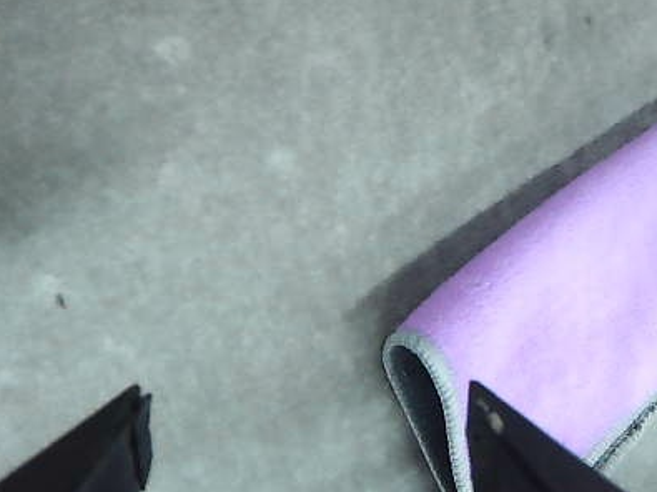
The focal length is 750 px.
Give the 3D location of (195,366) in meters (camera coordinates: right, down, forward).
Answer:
(-0.037, 0.034, 0.212)

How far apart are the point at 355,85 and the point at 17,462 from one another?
142 millimetres

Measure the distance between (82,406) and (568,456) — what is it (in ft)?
0.434

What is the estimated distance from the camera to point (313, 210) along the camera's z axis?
0.230 m

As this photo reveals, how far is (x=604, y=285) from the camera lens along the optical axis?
29.6 cm

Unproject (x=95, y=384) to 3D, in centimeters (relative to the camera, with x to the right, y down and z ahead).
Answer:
(-6.0, 3.6, 19.6)

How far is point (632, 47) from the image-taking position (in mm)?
312

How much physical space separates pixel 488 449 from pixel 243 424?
12.6cm

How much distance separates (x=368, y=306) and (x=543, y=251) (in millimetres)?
67

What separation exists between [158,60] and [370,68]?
7.1cm

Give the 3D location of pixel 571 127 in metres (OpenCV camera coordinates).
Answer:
(0.094, -0.046, 0.294)

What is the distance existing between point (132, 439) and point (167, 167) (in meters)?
0.106

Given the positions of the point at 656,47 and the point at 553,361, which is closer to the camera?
the point at 553,361

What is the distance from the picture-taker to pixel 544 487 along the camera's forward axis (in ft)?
0.307

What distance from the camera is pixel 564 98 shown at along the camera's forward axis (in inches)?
11.43

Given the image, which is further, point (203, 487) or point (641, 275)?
point (641, 275)

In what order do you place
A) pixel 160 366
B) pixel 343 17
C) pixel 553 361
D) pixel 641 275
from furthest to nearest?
pixel 641 275 > pixel 553 361 > pixel 343 17 > pixel 160 366

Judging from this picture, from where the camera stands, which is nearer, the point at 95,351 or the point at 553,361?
the point at 95,351

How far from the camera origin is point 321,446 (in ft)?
0.786

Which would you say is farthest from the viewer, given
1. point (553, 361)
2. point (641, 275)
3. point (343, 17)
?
point (641, 275)

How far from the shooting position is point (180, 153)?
0.666 feet

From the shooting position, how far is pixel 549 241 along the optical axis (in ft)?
0.878

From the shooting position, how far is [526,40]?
276mm
